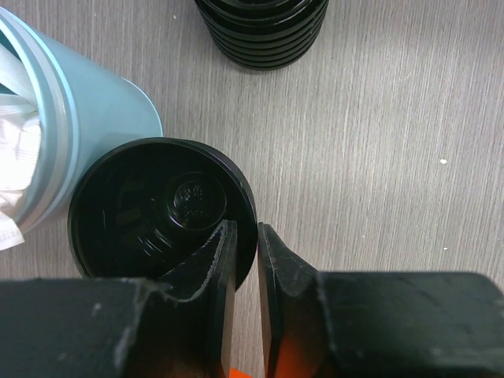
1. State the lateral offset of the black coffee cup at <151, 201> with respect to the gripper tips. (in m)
left: 0.064 m
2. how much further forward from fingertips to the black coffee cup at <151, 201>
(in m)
0.047 m
